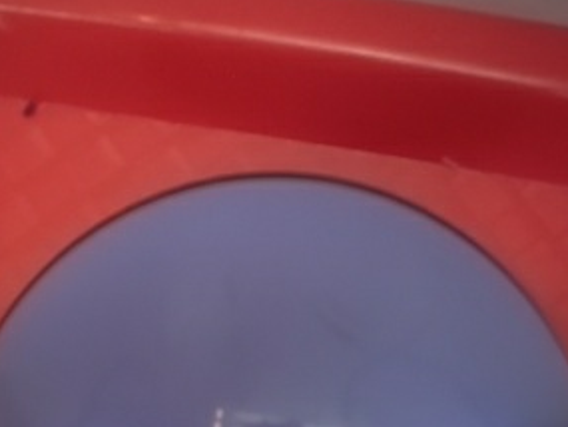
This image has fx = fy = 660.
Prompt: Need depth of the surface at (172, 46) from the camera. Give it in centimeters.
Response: 9.8 cm

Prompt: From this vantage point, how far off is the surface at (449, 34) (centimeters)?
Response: 9.7 cm

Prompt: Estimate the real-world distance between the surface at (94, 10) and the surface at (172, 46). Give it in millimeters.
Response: 12 mm

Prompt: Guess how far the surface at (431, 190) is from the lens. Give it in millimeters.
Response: 107 mm

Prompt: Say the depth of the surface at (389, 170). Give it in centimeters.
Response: 10.8 cm

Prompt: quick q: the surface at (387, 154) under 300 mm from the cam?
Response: Yes

